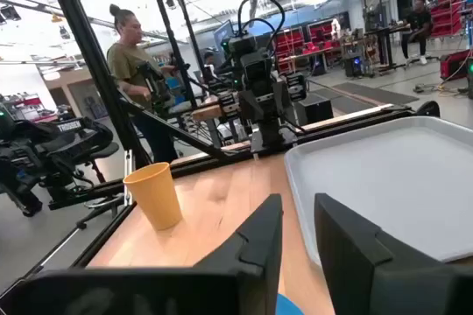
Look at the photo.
Operator: If someone crossed the cup over to the gripper's opposite side, would it move left or right as seen by the camera?
Robot: right
Operator: After a horizontal flip of this photo, the cup would be on which side of the gripper: left or right?
Robot: right
